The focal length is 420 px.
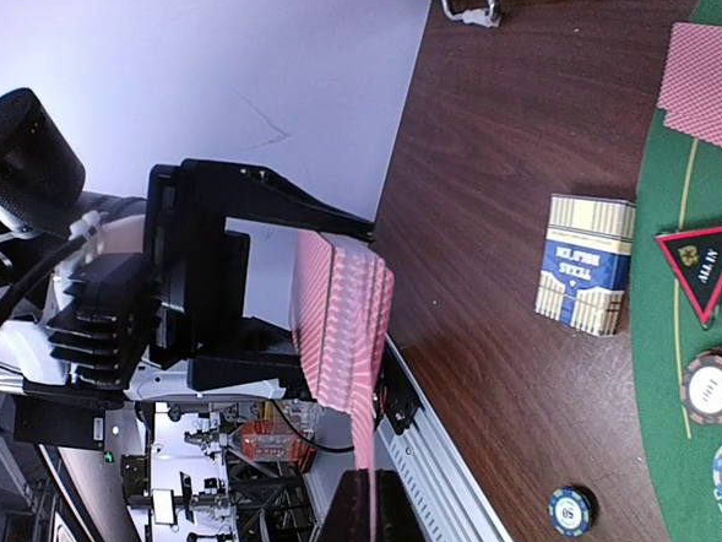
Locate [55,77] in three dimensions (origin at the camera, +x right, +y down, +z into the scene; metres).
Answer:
(-0.421, -0.265, 0.423)

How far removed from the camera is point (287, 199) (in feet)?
0.57

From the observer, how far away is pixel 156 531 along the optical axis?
2.79 meters

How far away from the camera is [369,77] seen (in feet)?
1.80

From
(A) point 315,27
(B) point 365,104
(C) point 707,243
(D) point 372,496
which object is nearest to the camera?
(D) point 372,496

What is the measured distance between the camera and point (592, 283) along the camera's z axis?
0.25m

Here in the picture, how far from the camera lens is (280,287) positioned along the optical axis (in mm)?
701

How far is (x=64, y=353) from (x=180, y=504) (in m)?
3.68

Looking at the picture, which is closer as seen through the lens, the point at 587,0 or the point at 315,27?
the point at 587,0

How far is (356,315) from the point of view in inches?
5.62

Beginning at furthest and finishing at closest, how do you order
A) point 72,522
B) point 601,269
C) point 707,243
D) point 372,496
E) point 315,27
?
point 72,522
point 315,27
point 601,269
point 707,243
point 372,496

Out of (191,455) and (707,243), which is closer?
(707,243)

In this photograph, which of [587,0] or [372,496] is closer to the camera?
[372,496]

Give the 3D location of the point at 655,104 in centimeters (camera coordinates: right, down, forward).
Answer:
(19.5, -11.0, 21.3)

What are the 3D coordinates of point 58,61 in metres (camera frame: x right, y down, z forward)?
(-0.412, -0.283, 0.411)

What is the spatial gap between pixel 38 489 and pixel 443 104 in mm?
4971

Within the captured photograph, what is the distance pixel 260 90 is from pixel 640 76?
0.46 metres

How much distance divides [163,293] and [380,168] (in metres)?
0.49

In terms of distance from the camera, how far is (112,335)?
0.10 meters

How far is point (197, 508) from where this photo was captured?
9.526 feet

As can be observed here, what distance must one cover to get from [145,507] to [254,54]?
3899 mm

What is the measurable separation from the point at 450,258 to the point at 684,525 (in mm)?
337

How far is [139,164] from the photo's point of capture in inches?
20.95
